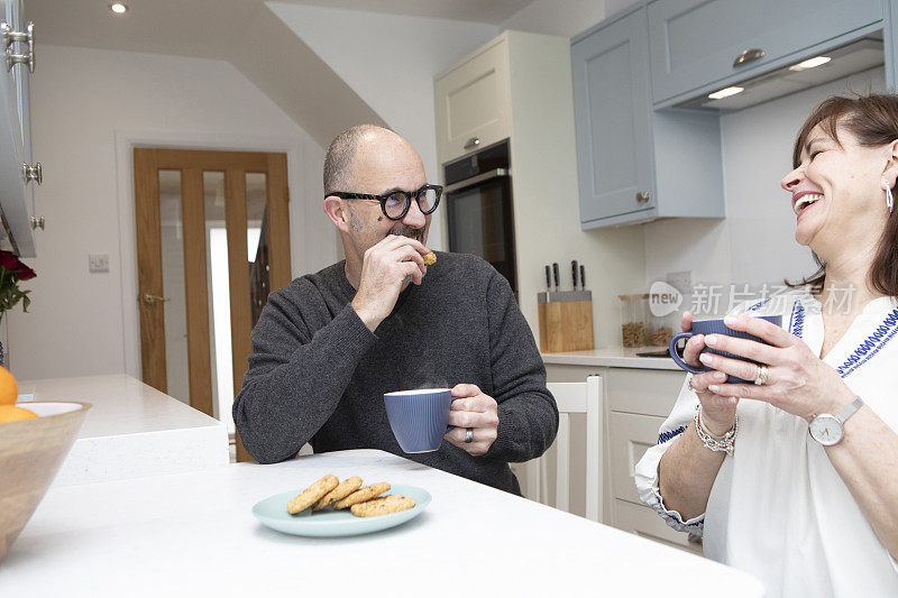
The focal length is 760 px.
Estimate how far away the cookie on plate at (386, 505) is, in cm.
70.8
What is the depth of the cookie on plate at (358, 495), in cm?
74.5
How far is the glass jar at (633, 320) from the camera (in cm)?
317.8
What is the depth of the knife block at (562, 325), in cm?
318.2
